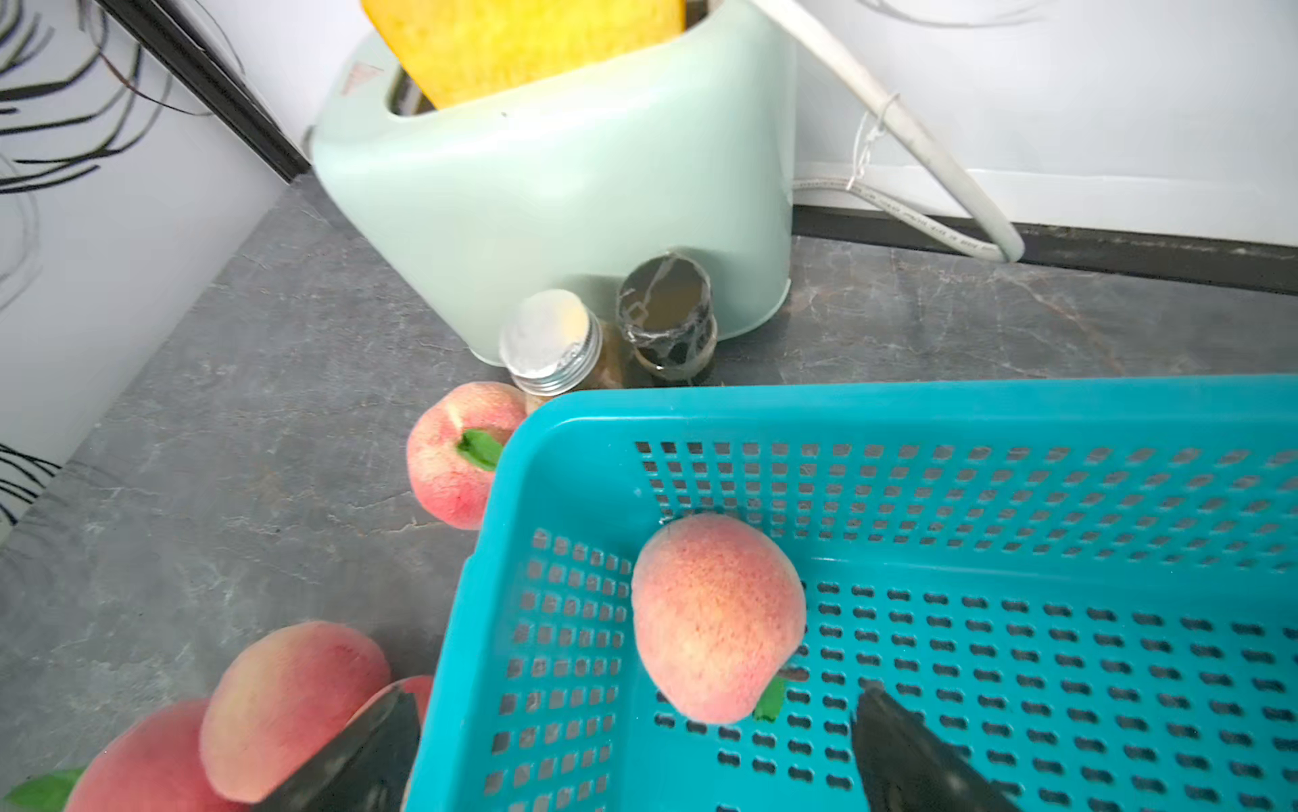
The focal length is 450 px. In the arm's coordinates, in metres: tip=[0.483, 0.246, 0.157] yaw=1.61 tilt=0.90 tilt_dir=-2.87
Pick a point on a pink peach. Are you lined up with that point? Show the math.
Pink peach: pixel (718, 604)
Spot straight below the gripper: (697, 640)
Error right in the picture ≈ 0.008 m
Error up in the picture ≈ 0.012 m
Picture right, in the arm's axes = (cos(yaw), sin(yaw)) = (cos(1.61), sin(1.61)) = (-0.039, 0.999)
Picture up, in the arm's axes = (-sin(yaw), cos(yaw)) = (-0.999, -0.039)
Move = error right × picture right + error up × picture up = 0.008 × (-0.039, 0.999) + 0.012 × (-0.999, -0.039) = (-0.012, 0.008) m
Target = tip + move = (0.483, 0.246) + (-0.012, 0.008) = (0.471, 0.254) m
Distance to move = √((-0.012)² + 0.008²) = 0.014 m
Lined up (within 0.02 m)? 0.014 < 0.02, so yes
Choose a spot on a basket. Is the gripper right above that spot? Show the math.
Basket: pixel (1038, 543)
Spot straight below the gripper: (697, 640)
Error right in the picture ≈ 0.135 m
Error up in the picture ≈ 0.035 m
Picture right, in the arm's axes = (cos(yaw), sin(yaw)) = (cos(1.61), sin(1.61)) = (-0.039, 0.999)
Picture up, in the arm's axes = (-sin(yaw), cos(yaw)) = (-0.999, -0.039)
Move = error right × picture right + error up × picture up = 0.135 × (-0.039, 0.999) + 0.035 × (-0.999, -0.039) = (-0.040, 0.134) m
Target = tip + move = (0.483, 0.246) + (-0.040, 0.134) = (0.443, 0.380) m
Distance to move = √((-0.040)² + 0.134²) = 0.140 m
Lined up (within 0.02 m)? 0.140 ≥ 0.02, so no
